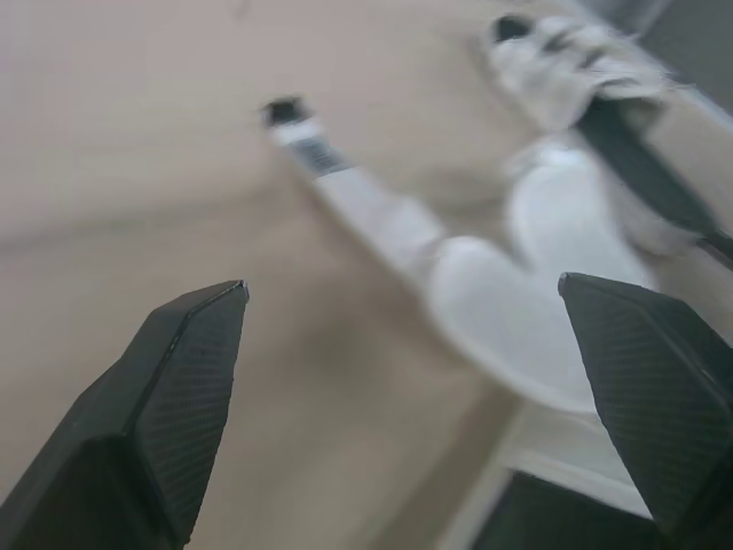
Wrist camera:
- the point at (178,502)/the point at (529,91) farther from lens: point at (529,91)
- the point at (472,505)/the point at (568,125) farther from lens: point at (568,125)
- the point at (549,234)/the point at (559,68) farther from lens: point at (559,68)
